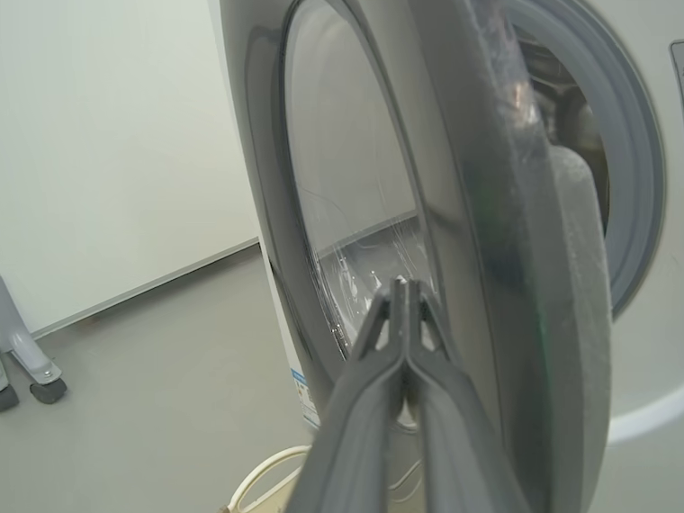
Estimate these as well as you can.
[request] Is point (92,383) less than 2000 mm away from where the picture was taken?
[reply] Yes.
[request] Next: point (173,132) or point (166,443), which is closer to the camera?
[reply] Point (166,443).
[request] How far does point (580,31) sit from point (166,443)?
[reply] 781 mm.
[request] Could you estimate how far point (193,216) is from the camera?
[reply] 1240 mm.
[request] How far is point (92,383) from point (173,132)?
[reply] 610 mm.
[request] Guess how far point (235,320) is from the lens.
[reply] 1051 mm.
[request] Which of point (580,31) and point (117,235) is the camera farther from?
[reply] Point (117,235).
